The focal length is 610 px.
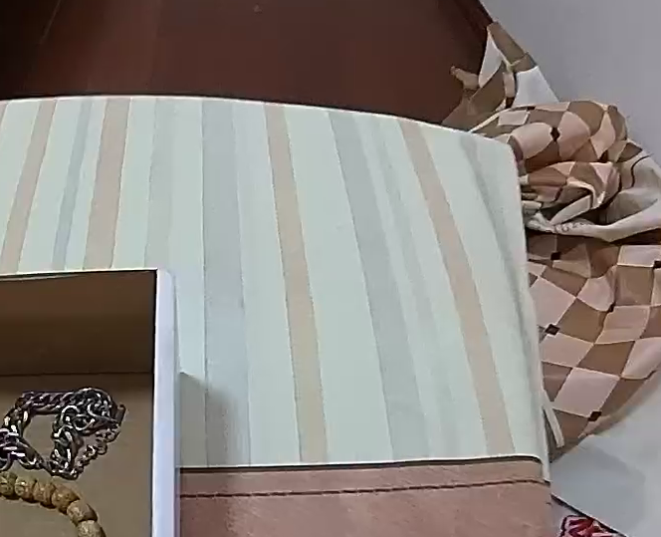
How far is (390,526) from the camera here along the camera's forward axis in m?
0.23

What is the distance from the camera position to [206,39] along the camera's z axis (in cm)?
123.6

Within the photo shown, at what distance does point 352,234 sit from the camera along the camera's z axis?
0.32 meters

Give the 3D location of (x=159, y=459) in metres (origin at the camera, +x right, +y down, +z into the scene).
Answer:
(-0.047, 0.053, 0.160)

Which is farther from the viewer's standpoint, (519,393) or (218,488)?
(519,393)

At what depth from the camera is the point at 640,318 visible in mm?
618

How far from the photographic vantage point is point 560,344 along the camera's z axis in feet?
2.08

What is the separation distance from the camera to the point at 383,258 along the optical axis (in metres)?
0.31

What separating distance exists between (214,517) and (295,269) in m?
0.13

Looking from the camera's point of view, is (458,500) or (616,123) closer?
(458,500)

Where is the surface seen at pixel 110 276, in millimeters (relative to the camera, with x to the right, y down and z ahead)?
(-74, 1, 199)

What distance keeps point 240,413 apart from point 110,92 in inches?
39.37

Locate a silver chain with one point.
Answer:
(51, 422)

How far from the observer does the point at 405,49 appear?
4.355 feet

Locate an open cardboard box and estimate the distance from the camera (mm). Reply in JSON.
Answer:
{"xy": [167, 435], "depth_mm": 165}

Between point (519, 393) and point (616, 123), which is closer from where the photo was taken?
point (519, 393)

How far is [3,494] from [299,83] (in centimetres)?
107.4

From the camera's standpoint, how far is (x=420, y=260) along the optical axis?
0.32m

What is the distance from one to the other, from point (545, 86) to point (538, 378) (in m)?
0.71
